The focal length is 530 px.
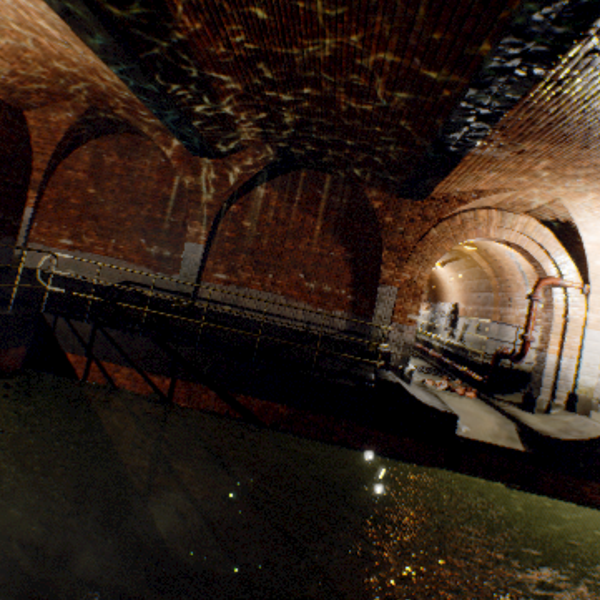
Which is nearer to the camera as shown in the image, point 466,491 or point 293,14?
point 293,14

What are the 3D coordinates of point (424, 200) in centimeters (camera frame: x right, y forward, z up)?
(290, 1223, 237)

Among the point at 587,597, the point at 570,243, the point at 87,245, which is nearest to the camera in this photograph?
the point at 587,597

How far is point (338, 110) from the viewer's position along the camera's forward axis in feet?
28.4

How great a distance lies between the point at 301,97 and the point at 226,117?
2.03 metres

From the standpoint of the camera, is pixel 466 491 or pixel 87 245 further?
pixel 87 245

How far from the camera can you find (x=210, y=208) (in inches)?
524

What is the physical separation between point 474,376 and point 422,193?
7.43 metres

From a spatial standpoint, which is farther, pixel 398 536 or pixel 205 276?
pixel 205 276

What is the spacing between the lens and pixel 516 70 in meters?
5.15

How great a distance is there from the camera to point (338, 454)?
1128cm

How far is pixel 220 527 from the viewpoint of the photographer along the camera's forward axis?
37.5 feet

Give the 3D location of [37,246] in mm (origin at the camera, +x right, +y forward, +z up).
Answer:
(-6954, 13937, 1467)

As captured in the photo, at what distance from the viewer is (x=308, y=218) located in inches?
532

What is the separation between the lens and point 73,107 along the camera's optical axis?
39.2 ft

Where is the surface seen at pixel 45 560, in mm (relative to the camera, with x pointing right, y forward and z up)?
(-5036, 11114, -5075)

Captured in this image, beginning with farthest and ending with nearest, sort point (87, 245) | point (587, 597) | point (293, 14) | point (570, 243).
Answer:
point (87, 245) > point (570, 243) > point (587, 597) > point (293, 14)

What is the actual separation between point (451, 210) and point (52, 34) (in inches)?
349

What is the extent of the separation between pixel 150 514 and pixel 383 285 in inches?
284

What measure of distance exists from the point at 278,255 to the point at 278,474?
17.1 ft

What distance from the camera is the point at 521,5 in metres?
4.17

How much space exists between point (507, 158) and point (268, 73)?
170 inches

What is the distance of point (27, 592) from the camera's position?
1045cm
